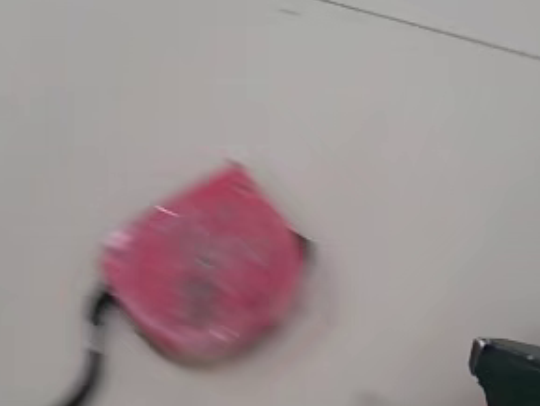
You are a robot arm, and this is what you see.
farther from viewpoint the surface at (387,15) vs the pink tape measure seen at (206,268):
The surface at (387,15).
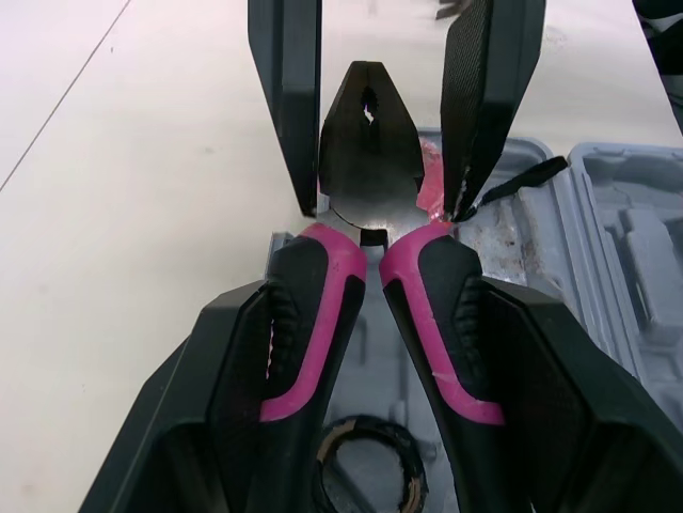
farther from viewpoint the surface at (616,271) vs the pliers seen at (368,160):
The surface at (616,271).
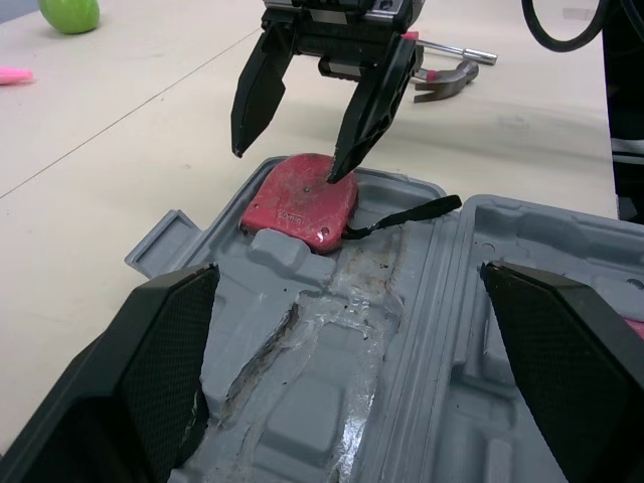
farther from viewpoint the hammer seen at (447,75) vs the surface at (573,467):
The hammer seen at (447,75).
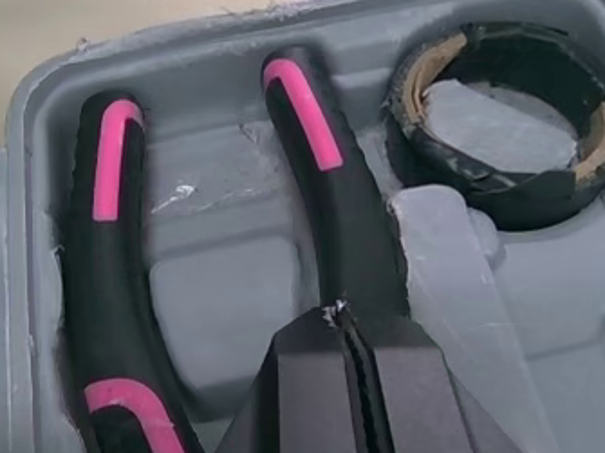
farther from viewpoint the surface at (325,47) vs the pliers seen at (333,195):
The surface at (325,47).
